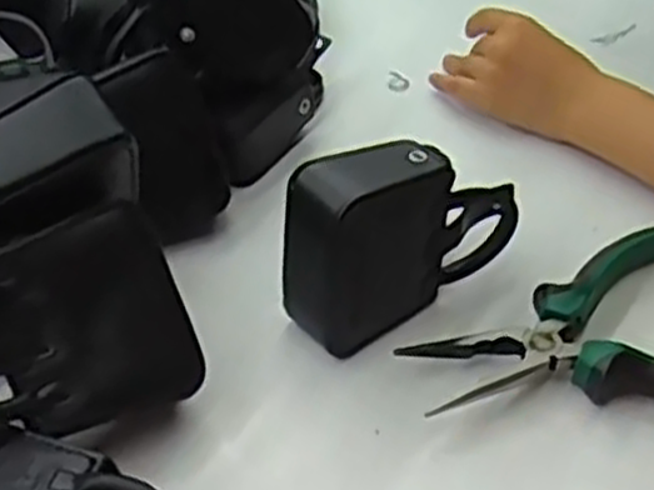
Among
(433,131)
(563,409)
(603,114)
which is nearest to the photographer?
(563,409)

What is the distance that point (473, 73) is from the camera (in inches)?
20.23

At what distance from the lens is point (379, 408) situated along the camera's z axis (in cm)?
37.3

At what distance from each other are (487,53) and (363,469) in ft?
0.813

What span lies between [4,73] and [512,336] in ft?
0.935

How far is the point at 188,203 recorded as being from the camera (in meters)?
0.450

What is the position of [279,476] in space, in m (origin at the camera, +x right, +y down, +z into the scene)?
(-0.017, 0.086, 0.358)

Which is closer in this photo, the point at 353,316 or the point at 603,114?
the point at 353,316

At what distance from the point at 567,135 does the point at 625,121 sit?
34 millimetres

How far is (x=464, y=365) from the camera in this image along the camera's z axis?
388 millimetres

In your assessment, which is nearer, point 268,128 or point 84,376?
point 84,376

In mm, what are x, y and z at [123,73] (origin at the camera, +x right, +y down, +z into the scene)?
(-88, -74, 422)

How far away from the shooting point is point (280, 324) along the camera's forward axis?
0.409 metres

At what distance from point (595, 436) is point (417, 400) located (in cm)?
7.0

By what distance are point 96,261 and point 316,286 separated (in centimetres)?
8.5

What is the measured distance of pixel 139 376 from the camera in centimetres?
34.8

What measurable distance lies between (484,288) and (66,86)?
193 mm

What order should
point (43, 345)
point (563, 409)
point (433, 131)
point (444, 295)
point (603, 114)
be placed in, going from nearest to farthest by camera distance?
point (43, 345)
point (563, 409)
point (444, 295)
point (603, 114)
point (433, 131)

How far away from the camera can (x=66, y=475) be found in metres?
0.311

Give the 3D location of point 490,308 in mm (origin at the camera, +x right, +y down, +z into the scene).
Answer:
(73, 28, 426)

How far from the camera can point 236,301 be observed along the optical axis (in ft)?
1.365

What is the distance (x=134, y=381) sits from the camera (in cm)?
34.8

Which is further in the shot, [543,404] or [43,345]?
[543,404]
